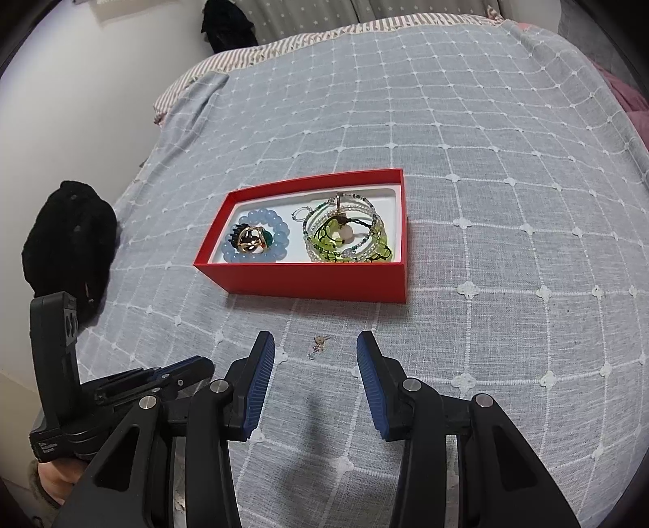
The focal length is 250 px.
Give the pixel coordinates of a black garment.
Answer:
(69, 240)

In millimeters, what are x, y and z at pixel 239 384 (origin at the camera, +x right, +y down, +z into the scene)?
(-28, 39, 80)

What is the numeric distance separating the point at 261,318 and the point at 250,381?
0.460ft

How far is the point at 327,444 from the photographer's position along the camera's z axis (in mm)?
145

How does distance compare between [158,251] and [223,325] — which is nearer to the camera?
[223,325]

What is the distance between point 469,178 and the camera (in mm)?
227

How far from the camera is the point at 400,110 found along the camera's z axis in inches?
13.90

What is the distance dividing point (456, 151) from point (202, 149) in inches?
23.53

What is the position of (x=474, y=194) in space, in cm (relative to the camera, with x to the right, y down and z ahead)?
(16.3, -8.4, 21.3)

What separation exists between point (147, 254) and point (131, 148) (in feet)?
5.134

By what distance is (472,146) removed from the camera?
0.823 ft

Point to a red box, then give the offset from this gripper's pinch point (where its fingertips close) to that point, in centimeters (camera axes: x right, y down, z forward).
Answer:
(308,280), offset (-0.8, -3.2, 5.6)

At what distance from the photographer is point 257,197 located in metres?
0.243

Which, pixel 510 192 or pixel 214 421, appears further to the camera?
pixel 510 192

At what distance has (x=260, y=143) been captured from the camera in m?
0.428

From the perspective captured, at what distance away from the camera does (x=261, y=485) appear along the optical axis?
5.31 inches

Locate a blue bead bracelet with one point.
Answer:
[280,241]

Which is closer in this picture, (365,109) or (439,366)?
(439,366)

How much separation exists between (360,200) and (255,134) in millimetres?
406

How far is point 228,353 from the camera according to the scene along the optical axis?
0.690 feet
